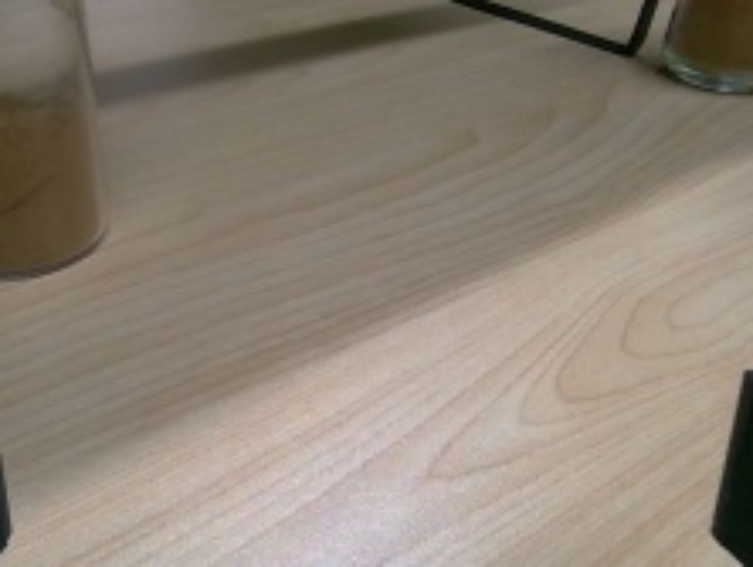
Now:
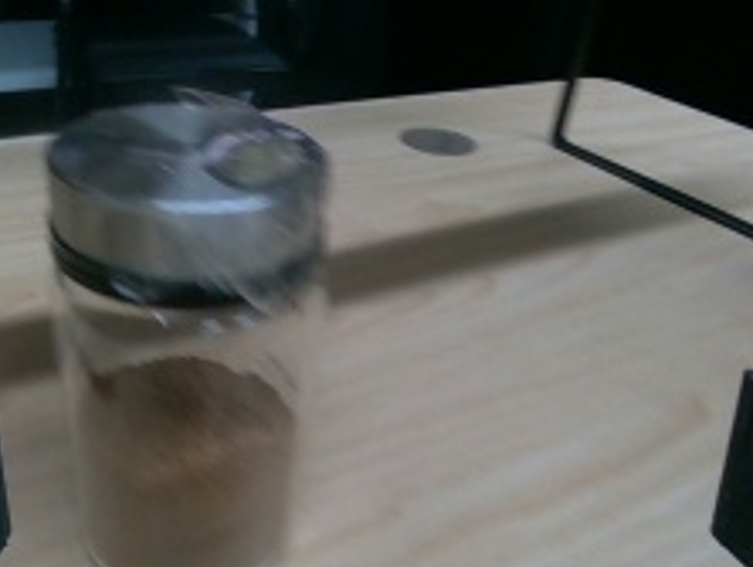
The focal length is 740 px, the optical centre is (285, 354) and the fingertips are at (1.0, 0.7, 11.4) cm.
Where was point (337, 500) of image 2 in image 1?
[147, 212]
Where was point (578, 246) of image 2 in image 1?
[386, 43]
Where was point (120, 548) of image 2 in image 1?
out of view
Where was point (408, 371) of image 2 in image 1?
[222, 131]
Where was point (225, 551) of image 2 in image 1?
[33, 224]
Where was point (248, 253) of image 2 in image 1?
out of view
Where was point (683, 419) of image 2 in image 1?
[455, 145]
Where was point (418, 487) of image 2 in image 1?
[219, 199]
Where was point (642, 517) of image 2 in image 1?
[408, 203]
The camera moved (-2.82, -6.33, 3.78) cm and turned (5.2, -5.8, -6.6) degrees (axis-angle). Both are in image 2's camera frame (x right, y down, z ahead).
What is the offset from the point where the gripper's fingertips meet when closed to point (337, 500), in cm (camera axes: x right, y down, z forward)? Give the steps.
Same point in image 1: (147, 212)
Lens distortion: small
With the camera's turn undone = (147, 212) rotated by (-5.2, 5.8, 6.6) degrees = (237, 272)
Parallax in y = 272 − 500 = -228 px
Pixels from centre = 272 − 354 = -82 px
Depth = (focal length × move down − pixels from centre × move ahead) / parallax = (740 × (-6.33) − (-82) × 3.78) / (-228) = (-4684.2 − (-309.96)) / (-228) = -4374.24 / (-228) = 19.2 cm
Right of the camera = (x − centre x) × depth / focal length = (337 − 285) × 19.2 / 740 = 1.3 cm
Down from the camera = (y − centre y) × depth / focal length = (500 − 354) × 19.2 / 740 = 3.8 cm
Offset = (right, down, depth) − fingertips = (1.3, 3.8, 19.2) − (1.0, 0.7, 11.4) = (0.3, 3.1, 7.8) cm
Between the fingers? no
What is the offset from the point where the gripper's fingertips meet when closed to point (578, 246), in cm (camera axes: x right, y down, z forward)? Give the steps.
Same point in image 1: (386, 43)
Lens distortion: small
With the camera's turn undone = (386, 43) rotated by (-5.2, 5.8, 6.6) degrees = (490, 131)
Parallax in y = 131 − 246 = -115 px
Pixels from centre = 131 − 354 = -223 px
Depth = (focal length × move down − pixels from centre × move ahead) / parallax = (740 × (-6.33) − (-223) × 3.78) / (-115) = (-4684.2 − (-842.94)) / (-115) = -3841.26 / (-115) = 33.4 cm
Right of the camera = (x − centre x) × depth / focal length = (578 − 285) × 33.4 / 740 = 13.2 cm
Down from the camera = (y − centre y) × depth / focal length = (246 − 354) × 33.4 / 740 = -4.9 cm
Offset = (right, down, depth) − fingertips = (13.2, -4.9, 33.4) − (1.0, 0.7, 11.4) = (12.2, -5.6, 22.0) cm
Between the fingers? no
